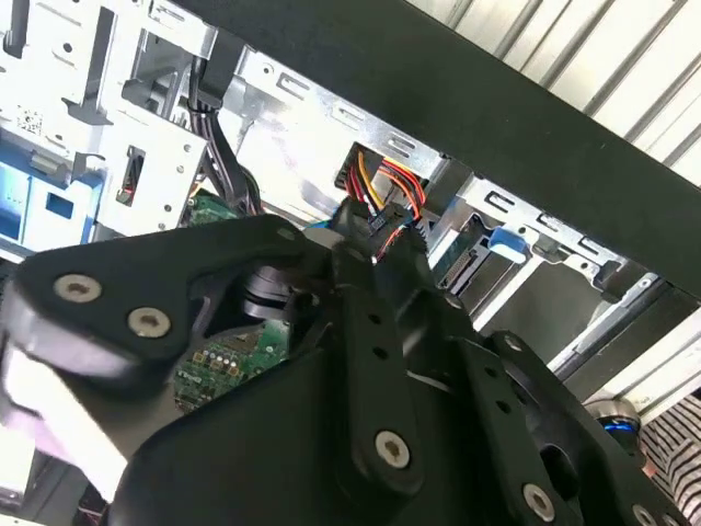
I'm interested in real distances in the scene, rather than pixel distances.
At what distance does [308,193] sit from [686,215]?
0.836 ft

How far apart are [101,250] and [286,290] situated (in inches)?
1.84

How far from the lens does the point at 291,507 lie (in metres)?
0.057

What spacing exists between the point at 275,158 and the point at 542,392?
286mm

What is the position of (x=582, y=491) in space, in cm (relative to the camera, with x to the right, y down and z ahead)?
(4.7, 4.6, 8.7)

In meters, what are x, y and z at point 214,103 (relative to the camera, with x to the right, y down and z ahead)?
(-0.049, -0.058, 0.159)

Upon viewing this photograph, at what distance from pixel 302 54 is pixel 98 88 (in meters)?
0.086

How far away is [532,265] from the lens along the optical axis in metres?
0.204

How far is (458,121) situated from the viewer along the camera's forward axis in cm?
15.3

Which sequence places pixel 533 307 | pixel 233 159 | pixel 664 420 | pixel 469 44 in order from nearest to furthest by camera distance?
pixel 469 44 < pixel 233 159 < pixel 533 307 < pixel 664 420

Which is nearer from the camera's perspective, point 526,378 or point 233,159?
point 526,378

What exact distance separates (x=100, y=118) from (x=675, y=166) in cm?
38.6

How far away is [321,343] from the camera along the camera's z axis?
9.4cm

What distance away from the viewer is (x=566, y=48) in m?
0.295

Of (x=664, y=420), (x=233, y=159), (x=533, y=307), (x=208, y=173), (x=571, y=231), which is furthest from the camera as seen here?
(x=664, y=420)

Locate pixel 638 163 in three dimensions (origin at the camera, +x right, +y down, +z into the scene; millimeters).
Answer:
(106, -35, 157)

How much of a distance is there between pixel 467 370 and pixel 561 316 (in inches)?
7.43

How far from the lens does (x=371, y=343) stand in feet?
0.273

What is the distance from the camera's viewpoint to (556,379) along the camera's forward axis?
0.112m

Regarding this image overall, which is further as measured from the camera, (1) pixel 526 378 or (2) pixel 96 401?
(1) pixel 526 378

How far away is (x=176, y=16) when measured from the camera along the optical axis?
0.146 meters

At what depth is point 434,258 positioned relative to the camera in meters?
0.213

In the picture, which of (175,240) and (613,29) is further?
(613,29)
